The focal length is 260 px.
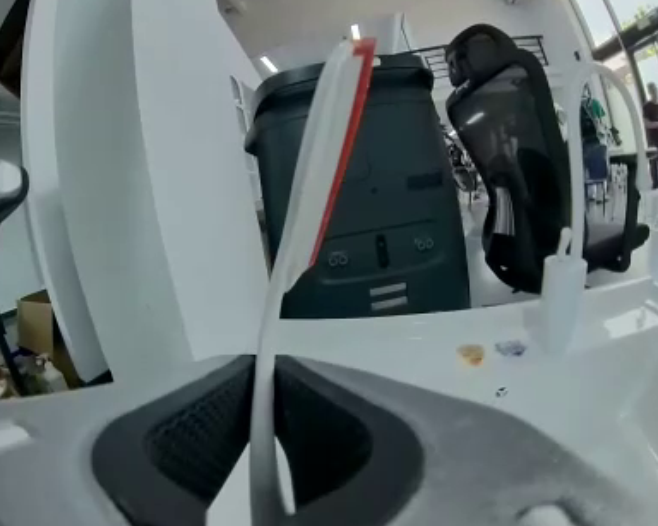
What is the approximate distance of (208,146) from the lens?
0.304 meters

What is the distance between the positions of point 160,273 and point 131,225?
65mm

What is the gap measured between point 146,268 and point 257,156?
0.517m

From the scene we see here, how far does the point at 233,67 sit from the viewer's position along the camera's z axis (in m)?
1.736

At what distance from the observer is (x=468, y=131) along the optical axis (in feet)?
2.756

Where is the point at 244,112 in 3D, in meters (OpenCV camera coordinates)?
(-0.655, -1.233, 1.797)

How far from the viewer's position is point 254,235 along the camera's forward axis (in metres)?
0.431

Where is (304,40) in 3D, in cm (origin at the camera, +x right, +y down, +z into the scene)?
(-30.7, -485.2, 443.9)

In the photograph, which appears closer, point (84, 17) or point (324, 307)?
point (84, 17)

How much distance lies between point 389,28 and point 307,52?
1.920 meters

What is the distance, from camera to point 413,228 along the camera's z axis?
2.185 ft

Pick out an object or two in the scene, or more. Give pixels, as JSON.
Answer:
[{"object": "black office chair", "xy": [513, 172]}, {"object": "squeegee", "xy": [307, 199]}]

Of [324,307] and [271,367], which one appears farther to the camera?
[324,307]

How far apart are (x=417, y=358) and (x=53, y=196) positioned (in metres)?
1.252

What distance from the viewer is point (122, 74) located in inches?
6.89

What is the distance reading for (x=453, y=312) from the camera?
39.6cm

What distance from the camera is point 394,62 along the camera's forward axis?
1.681 ft

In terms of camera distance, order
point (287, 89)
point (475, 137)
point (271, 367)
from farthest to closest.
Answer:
point (475, 137) → point (287, 89) → point (271, 367)
